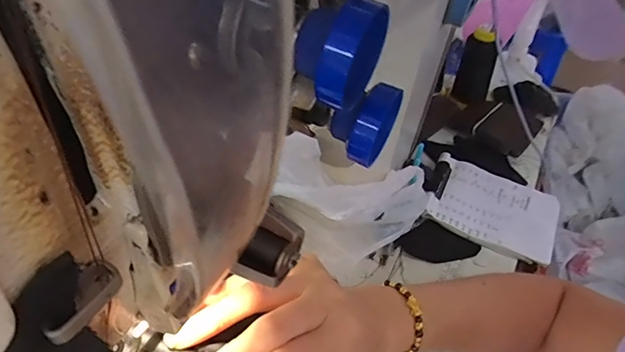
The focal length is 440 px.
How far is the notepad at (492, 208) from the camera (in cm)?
51.7
